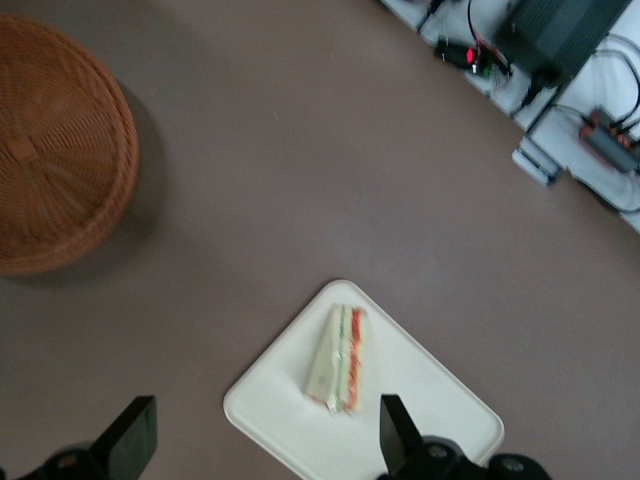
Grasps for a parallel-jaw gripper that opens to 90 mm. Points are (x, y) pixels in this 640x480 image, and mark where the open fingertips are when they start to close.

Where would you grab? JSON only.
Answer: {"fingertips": [[311, 370], [369, 383]]}

